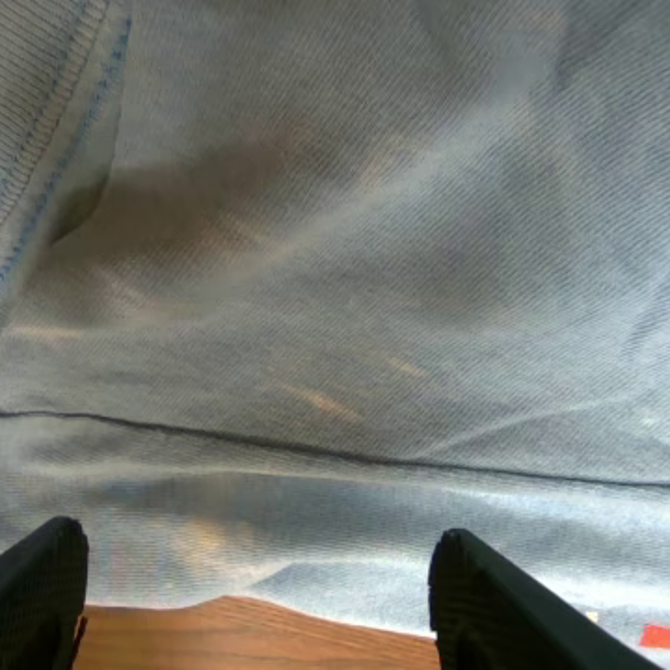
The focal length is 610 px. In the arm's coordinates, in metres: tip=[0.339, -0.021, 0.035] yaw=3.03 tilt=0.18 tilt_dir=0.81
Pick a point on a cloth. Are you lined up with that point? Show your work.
Cloth: pixel (354, 276)
Spot straight below the gripper: (280, 382)
Gap right in the image ≈ 0.014 m
Gap up in the image ≈ 0.026 m
Image right, in the arm's axes = (cos(yaw), sin(yaw)) = (cos(3.03), sin(3.03)) = (-0.994, 0.111)
Image up, in the arm's axes = (-sin(yaw), cos(yaw)) = (-0.111, -0.994)
Move = gap right × image right + gap up × image up = 0.014 × (-0.994, 0.111) + 0.026 × (-0.111, -0.994) = (-0.017, -0.024) m
New position = tip + move = (0.339, -0.021) + (-0.017, -0.024) = (0.322, -0.045) m
Length of the move = √((-0.017)² + (-0.024)²) = 0.029 m
Lined up (within 0.02 m)? 0.029 ≥ 0.02, so no
